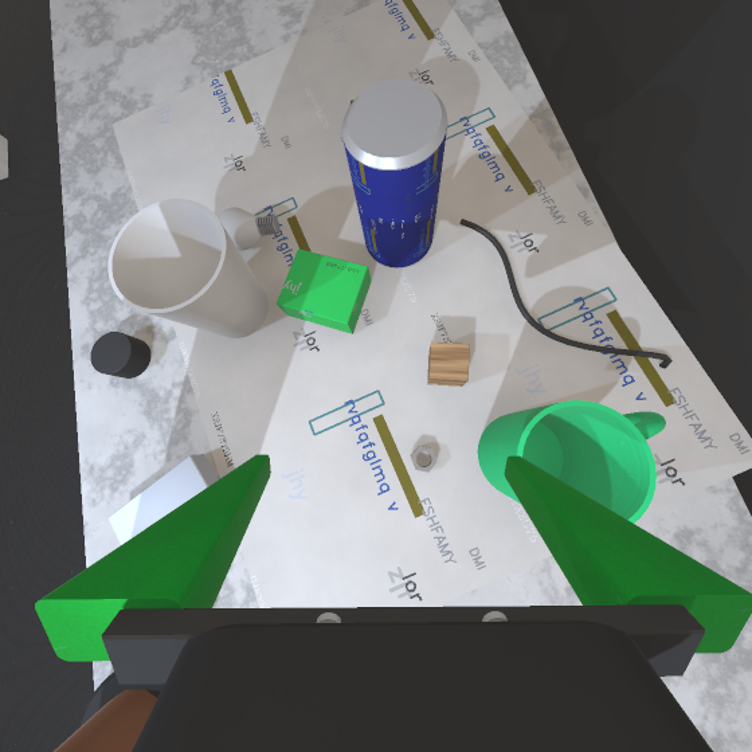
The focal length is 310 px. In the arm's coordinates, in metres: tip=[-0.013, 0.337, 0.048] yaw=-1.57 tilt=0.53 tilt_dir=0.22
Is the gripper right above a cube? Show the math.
Cube: pixel (447, 364)
Spot straight below the gripper: (398, 450)
Gap right in the picture: about 0.041 m
Gap up in the picture: about 0.069 m
Picture right, in the arm's axes = (cos(yaw), sin(yaw)) = (cos(-1.57), sin(-1.57)) = (0.001, -1.000)
Picture up, in the arm's axes = (-sin(yaw), cos(yaw)) = (1.000, 0.001)
Move = gap right * picture right + gap up * picture up = 0.041 * (0.001, -1.000) + 0.069 * (1.000, 0.001) = (0.069, -0.041) m
Target = tip + move = (-0.013, 0.337) + (0.069, -0.041) = (0.056, 0.296) m
Length of the move = sqrt(0.069^2 + (-0.041)^2) = 0.080 m
Lined up (within 0.02 m)? 0.080 >= 0.02, so no
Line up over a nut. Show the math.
Nut: pixel (431, 462)
Spot straight below the gripper: (398, 450)
Gap right in the picture: about 0.027 m
Gap up in the picture: about -0.009 m
Picture right, in the arm's axes = (cos(yaw), sin(yaw)) = (cos(-1.57), sin(-1.57)) = (0.001, -1.000)
Picture up, in the arm's axes = (-sin(yaw), cos(yaw)) = (1.000, 0.001)
Move = gap right * picture right + gap up * picture up = 0.027 * (0.001, -1.000) + (-0.009) * (1.000, 0.001) = (-0.009, -0.027) m
Target = tip + move = (-0.013, 0.337) + (-0.009, -0.027) = (-0.022, 0.310) m
Length of the move = sqrt((-0.009)^2 + (-0.027)^2) = 0.028 m
Lined up to begin with (within 0.02 m)? 0.028 >= 0.02, so no
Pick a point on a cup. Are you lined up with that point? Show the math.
Cup: pixel (181, 265)
Spot straight below the gripper: (398, 450)
Gap right in the picture: about -0.185 m
Gap up in the picture: about 0.157 m
Picture right, in the arm's axes = (cos(yaw), sin(yaw)) = (cos(-1.57), sin(-1.57)) = (0.001, -1.000)
Picture up, in the arm's axes = (-sin(yaw), cos(yaw)) = (1.000, 0.001)
Move = gap right * picture right + gap up * picture up = -0.185 * (0.001, -1.000) + 0.157 * (1.000, 0.001) = (0.157, 0.185) m
Target = tip + move = (-0.013, 0.337) + (0.157, 0.185) = (0.144, 0.522) m
Length of the move = sqrt(0.157^2 + 0.185^2) = 0.243 m
Lined up (within 0.02 m)? 0.243 >= 0.02, so no
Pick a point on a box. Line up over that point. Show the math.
Box: pixel (325, 290)
Spot straight below the gripper: (398, 450)
Gap right in the picture: about -0.062 m
Gap up in the picture: about 0.138 m
Picture right, in the arm's axes = (cos(yaw), sin(yaw)) = (cos(-1.57), sin(-1.57)) = (0.001, -1.000)
Picture up, in the arm's axes = (-sin(yaw), cos(yaw)) = (1.000, 0.001)
Move = gap right * picture right + gap up * picture up = -0.062 * (0.001, -1.000) + 0.138 * (1.000, 0.001) = (0.138, 0.062) m
Target = tip + move = (-0.013, 0.337) + (0.138, 0.062) = (0.125, 0.399) m
Length of the move = sqrt(0.138^2 + 0.062^2) = 0.151 m
Lined up to begin with (within 0.02 m)? 0.151 >= 0.02, so no
